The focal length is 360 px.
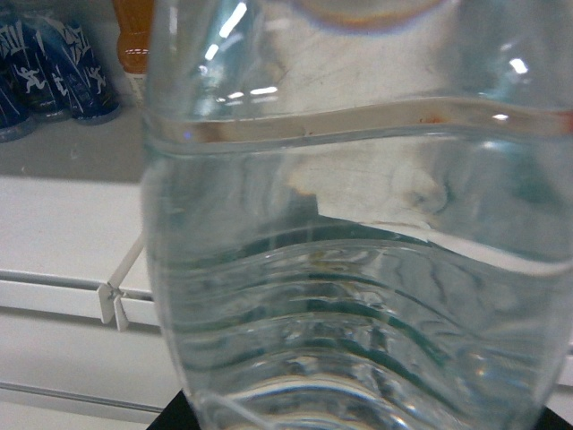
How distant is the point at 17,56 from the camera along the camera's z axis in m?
0.47

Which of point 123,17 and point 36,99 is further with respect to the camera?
point 36,99

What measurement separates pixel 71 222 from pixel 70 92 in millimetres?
233

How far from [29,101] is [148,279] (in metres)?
0.39

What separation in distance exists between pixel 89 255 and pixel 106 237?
0.02 metres

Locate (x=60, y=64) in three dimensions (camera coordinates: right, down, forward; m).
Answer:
(-0.302, -0.208, 0.460)

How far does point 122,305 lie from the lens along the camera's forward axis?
309 millimetres

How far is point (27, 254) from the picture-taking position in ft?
1.07

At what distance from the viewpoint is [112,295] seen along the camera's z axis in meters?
0.30

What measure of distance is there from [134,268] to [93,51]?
0.37 meters

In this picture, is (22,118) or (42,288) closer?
(42,288)

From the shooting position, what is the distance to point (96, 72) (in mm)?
490

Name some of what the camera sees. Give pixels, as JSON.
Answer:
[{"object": "clear ribbed water bottle", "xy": [359, 269]}]

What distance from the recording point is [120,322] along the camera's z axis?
0.30 m

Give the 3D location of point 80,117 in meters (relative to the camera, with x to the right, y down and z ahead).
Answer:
(-0.304, -0.152, 0.507)

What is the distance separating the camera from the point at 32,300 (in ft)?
1.03

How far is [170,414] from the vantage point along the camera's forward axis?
6.0 centimetres
